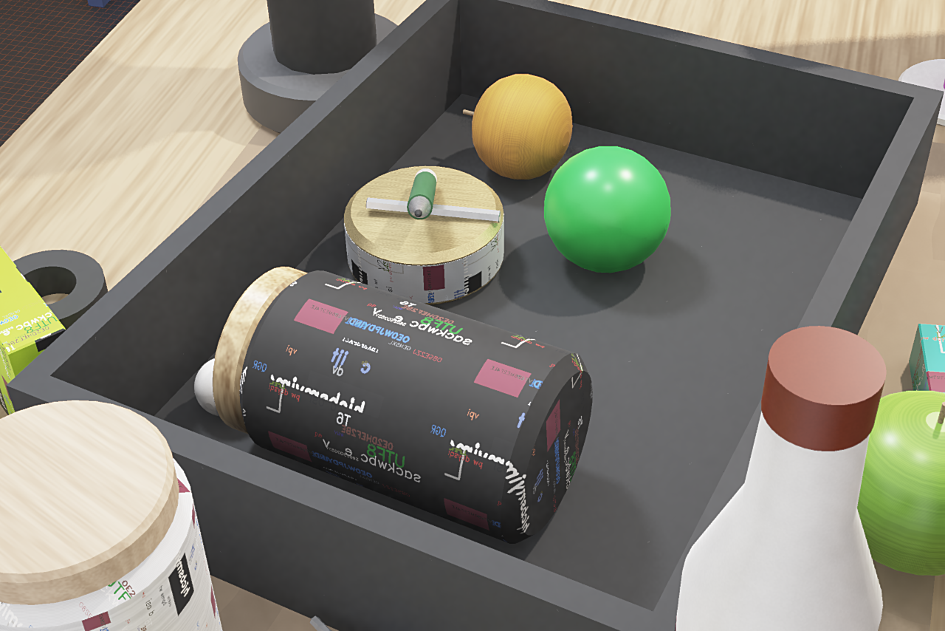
So how far away from us is the can seen at [427, 244] in this picture? Reply in plain English. -> Around 0.715 m.
Is the ball seen at [607, 209] more remote from the camera than the jar seen at [404, 399]? -> Yep.
What's the camera depth reading for the surface at [669, 503]? Reply in plain English. -> Estimated at 0.626 m.
Does the surface at [217, 543] lie farther from the camera than the surface at [596, 379]? -> Nope.
